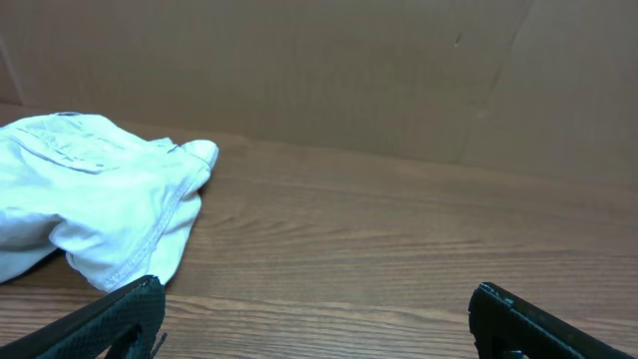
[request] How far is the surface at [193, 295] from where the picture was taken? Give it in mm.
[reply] 288 mm.
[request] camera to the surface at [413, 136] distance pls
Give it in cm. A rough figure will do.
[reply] 63 cm.
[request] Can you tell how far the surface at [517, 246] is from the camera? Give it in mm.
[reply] 451 mm.
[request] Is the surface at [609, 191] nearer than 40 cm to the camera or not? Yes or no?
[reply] No.
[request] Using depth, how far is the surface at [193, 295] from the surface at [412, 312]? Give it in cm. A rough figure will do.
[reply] 21 cm.
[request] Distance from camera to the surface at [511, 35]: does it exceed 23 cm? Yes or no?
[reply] Yes.
